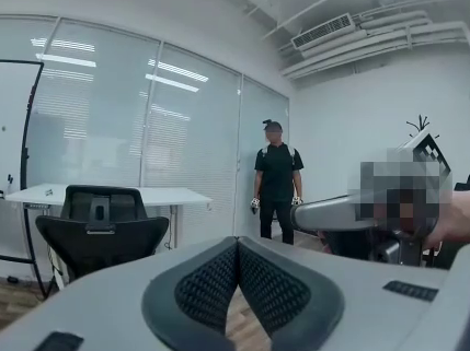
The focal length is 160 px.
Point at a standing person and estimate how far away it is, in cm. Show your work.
Location: (274, 177)
Edges: (255, 180), (301, 183)
Apparent span = √((301 - 255)² + (183 - 180)²) = 46 px
True span ≈ 56.2 cm
Depth = focal length × true span / apparent span = 160 × 56.2 / 46 = 195.5 cm
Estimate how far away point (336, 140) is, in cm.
223.0
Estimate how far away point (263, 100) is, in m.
2.325
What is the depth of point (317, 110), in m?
2.500
